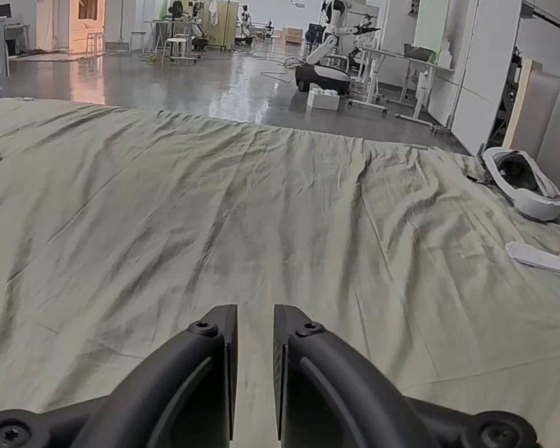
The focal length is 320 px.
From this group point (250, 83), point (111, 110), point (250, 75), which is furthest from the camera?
point (250, 75)

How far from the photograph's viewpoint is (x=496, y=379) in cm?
29.0

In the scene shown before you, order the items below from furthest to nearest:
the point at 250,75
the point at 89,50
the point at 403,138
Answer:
the point at 89,50, the point at 250,75, the point at 403,138

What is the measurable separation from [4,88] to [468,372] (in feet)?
10.260

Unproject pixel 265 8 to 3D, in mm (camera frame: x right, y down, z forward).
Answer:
(-225, -4430, 5587)

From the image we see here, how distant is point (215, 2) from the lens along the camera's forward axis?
5.388 m

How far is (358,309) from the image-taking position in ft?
1.199

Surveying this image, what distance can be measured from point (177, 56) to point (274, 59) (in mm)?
1892

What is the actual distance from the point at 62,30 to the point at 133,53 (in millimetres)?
2029

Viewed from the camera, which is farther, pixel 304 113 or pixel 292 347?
pixel 304 113

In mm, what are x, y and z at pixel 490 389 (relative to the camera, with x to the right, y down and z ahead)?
(233, 189, 280)

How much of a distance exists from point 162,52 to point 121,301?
566.7 centimetres

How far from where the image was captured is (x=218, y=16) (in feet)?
18.092

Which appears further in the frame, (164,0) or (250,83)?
(164,0)

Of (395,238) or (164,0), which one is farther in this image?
(164,0)

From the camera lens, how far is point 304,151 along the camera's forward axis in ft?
2.476

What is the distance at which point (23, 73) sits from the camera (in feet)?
11.677

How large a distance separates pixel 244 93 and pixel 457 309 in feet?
11.782

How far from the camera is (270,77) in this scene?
14.587ft

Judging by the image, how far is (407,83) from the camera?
4.126 meters

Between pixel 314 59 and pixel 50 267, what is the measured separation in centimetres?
405.4

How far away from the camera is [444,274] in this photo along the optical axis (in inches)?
17.28

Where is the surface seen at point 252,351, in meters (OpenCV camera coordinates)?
(-0.024, 0.125, 0.300)
